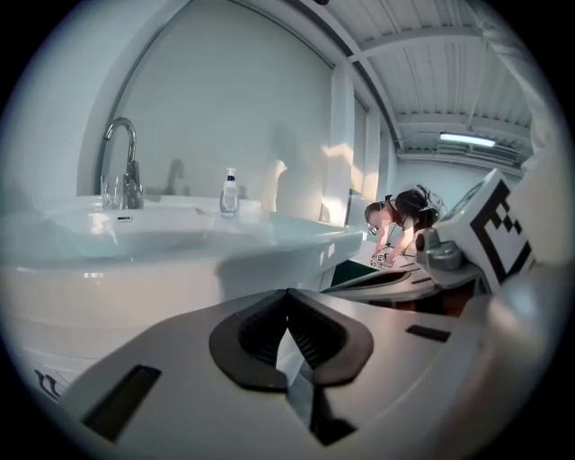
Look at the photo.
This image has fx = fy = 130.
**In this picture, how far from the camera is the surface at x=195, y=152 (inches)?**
Close to 20.0 in.

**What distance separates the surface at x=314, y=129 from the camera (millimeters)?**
That's 967 mm.

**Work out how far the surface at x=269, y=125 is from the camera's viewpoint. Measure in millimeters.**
About 716 mm from the camera.

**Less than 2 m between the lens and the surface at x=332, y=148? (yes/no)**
Yes.

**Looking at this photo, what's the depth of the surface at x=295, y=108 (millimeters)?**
The camera is 797 mm from the surface at x=295, y=108.

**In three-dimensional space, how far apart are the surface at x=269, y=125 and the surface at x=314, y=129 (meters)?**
The distance is about 0.458 m.

